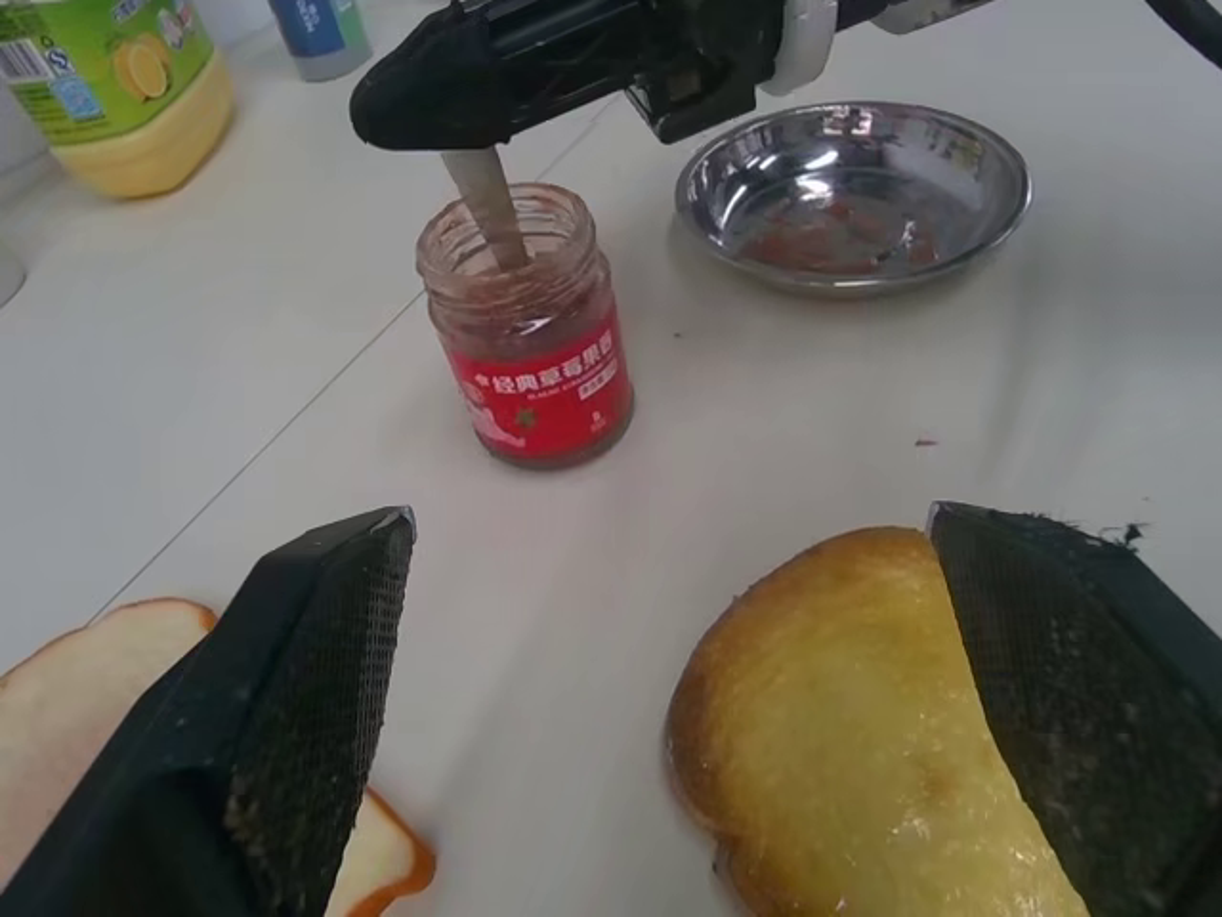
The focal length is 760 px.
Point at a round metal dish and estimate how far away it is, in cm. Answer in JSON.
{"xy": [846, 199], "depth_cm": 33.3}
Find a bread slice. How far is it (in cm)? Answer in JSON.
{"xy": [837, 763], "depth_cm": 16.3}
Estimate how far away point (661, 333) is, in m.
0.297
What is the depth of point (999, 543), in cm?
8.6
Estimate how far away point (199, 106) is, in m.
0.460
